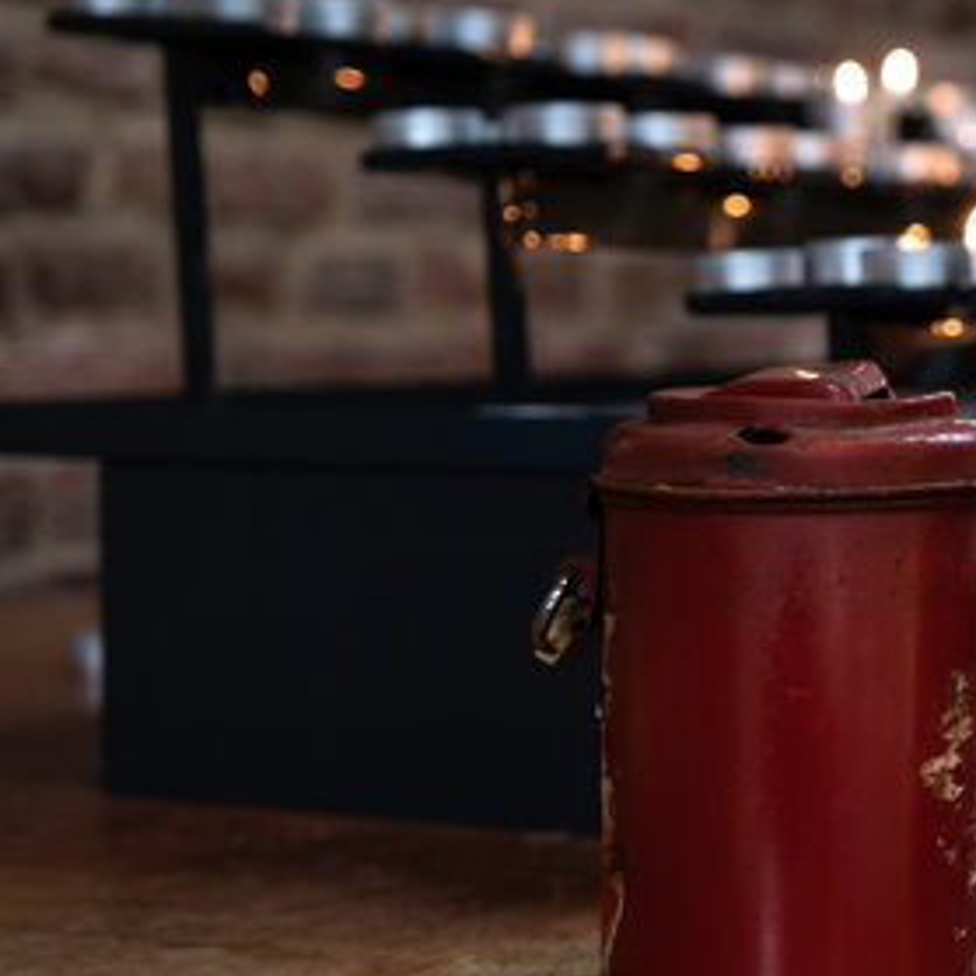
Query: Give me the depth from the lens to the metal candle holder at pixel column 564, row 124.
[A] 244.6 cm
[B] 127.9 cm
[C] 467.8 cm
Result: [B]
